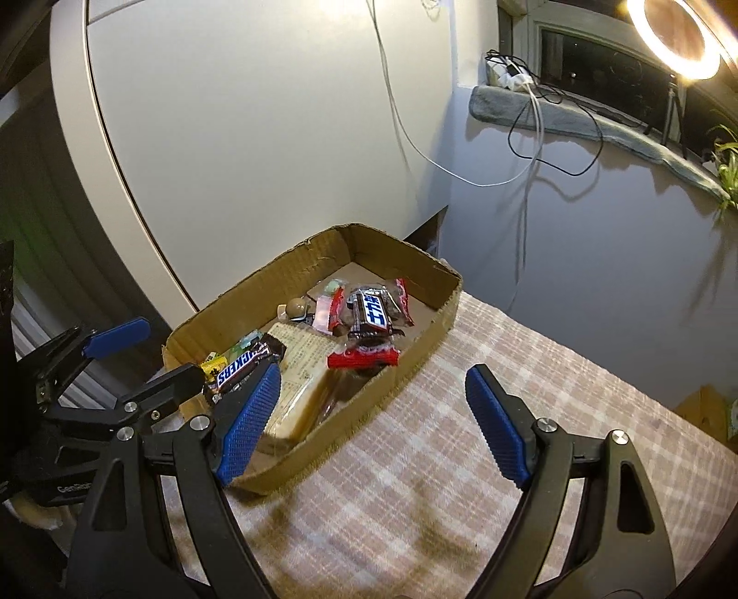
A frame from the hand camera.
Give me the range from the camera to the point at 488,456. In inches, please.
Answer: Maybe 7.6 in.
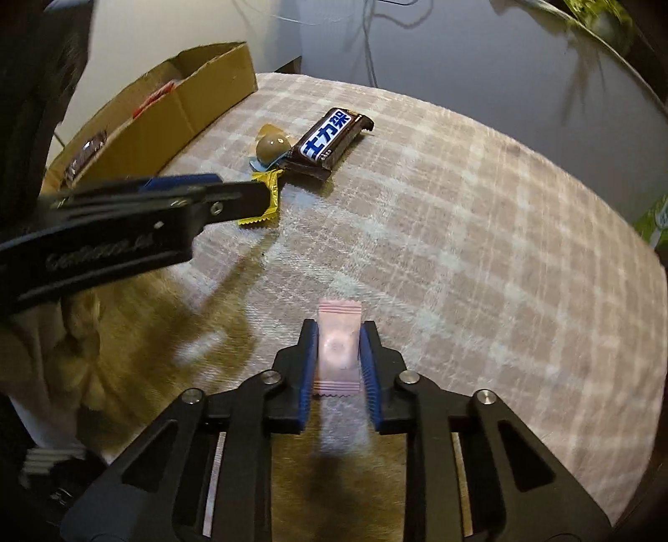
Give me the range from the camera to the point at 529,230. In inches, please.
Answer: Maybe 5.8 in.
